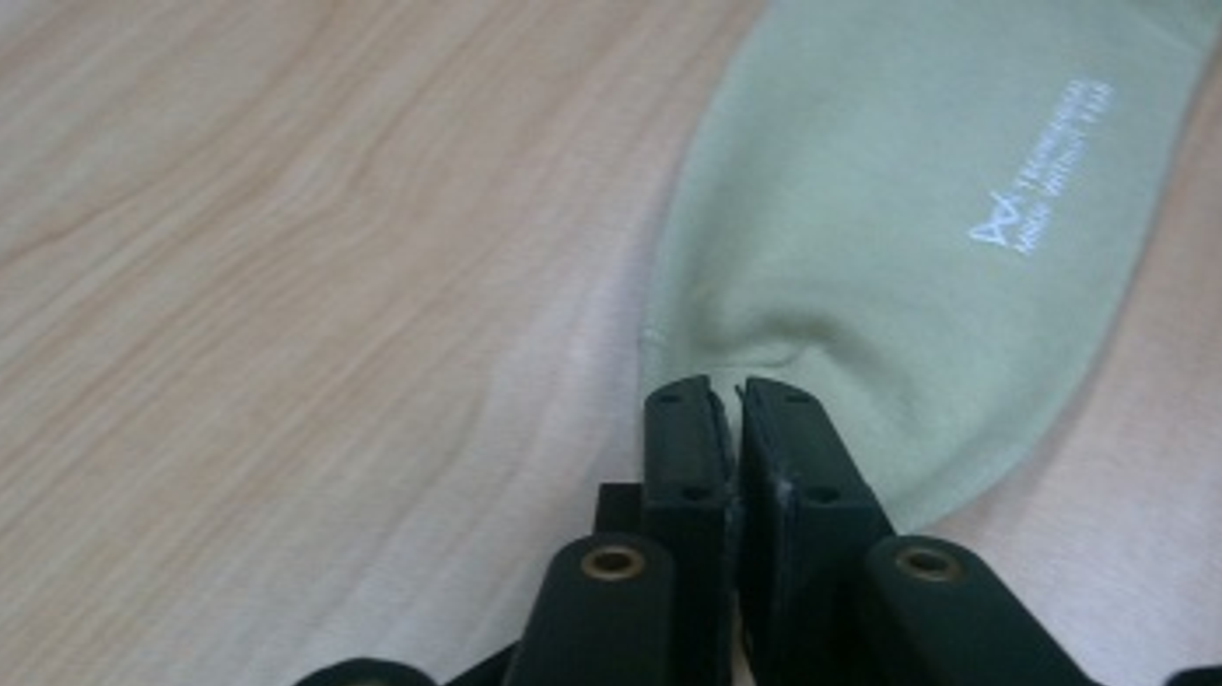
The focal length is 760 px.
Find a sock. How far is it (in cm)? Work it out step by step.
Location: (908, 225)
Endpoints: (705, 119), (1124, 287)
Size in the image = sqrt((1124 - 705)^2 + (287 - 119)^2) = 451 px
True size ≈ 7.5 cm
Depth = focal length * true size / size in the image = 760 * 7.5 / 451 = 12.6 cm
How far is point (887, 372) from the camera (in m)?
0.102
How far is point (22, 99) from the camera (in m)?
0.158
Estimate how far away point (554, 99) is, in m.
0.150
